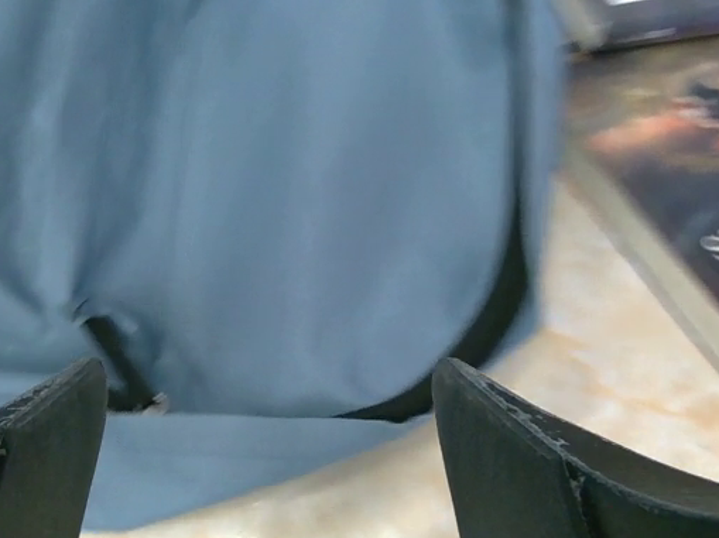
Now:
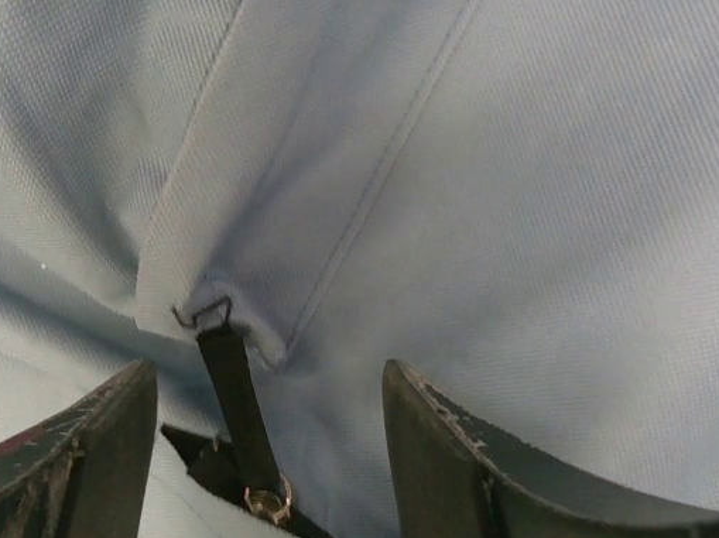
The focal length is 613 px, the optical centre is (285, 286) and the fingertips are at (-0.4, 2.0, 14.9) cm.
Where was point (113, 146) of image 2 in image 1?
[21, 250]
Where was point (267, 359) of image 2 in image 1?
[128, 331]
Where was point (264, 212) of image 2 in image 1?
[107, 262]
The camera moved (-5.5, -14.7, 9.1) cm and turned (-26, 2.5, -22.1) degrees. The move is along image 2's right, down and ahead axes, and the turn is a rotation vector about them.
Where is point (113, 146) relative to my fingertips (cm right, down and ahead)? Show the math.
In image 1: (21, 250)
Lens distortion: small
With the camera's turn undone = (21, 250) rotated by (26, -2.5, 22.1) degrees = (36, -190)
Shift in y = -190 - 146 = -336 px
Pixels from centre = -190 - 286 = -476 px
Depth = (focal length × move down - pixels from centre × move ahead) / shift = (613 × (-14.7) - (-476) × 9.1) / (-336) = (-9011.1 - (-4331.6)) / (-336) = -4679.5 / (-336) = 13.9 cm
Right of the camera = (x - centre x) × depth / focal length = (113 - 285) × 13.9 / 613 = -3.9 cm
Down from the camera = (y - centre y) × depth / focal length = (146 - 286) × 13.9 / 613 = -3.2 cm
Offset = (right, down, depth) - fingertips = (-3.9, -3.2, 13.9) - (-0.4, 2.0, 14.9) = (-3.5, -5.2, -1.0) cm
Would the fingertips close on that exact spot? no
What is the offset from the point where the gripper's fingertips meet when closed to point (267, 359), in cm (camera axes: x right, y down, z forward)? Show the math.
In image 1: (128, 331)
Lens distortion: small
With the camera's turn undone = (128, 331) rotated by (26, -2.5, 22.1) degrees = (134, -32)
Shift in y = -32 - 359 = -391 px
Pixels from centre = -32 - 286 = -318 px
Depth = (focal length × move down - pixels from centre × move ahead) / shift = (613 × (-14.7) - (-318) × 9.1) / (-391) = (-9011.1 - (-2893.8)) / (-391) = -6117.3 / (-391) = 15.6 cm
Right of the camera = (x - centre x) × depth / focal length = (267 - 285) × 15.6 / 613 = -0.5 cm
Down from the camera = (y - centre y) × depth / focal length = (359 - 286) × 15.6 / 613 = 1.9 cm
Offset = (right, down, depth) - fingertips = (-0.5, 1.9, 15.6) - (-0.4, 2.0, 14.9) = (-0.1, -0.1, 0.7) cm
Would the fingertips close on that exact spot? maybe
